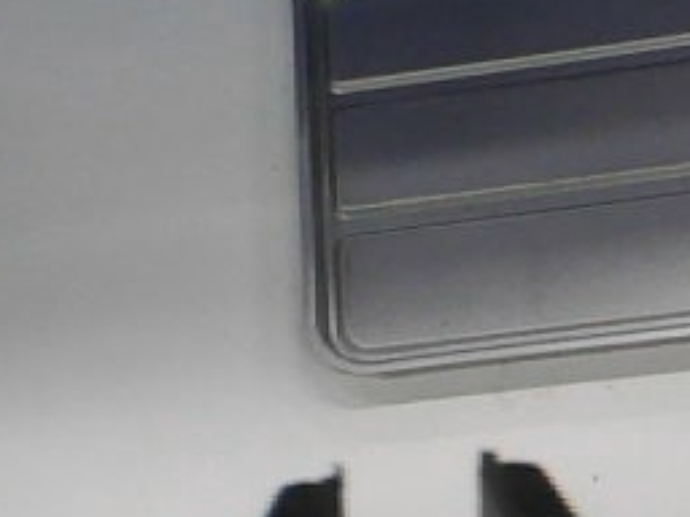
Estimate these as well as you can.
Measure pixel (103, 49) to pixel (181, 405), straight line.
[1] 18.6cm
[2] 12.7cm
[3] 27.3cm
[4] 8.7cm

2

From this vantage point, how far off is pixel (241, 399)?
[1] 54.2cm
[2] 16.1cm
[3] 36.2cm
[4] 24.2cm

3

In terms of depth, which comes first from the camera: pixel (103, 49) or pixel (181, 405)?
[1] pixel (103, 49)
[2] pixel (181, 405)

2

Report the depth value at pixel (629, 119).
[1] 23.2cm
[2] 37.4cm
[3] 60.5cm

2

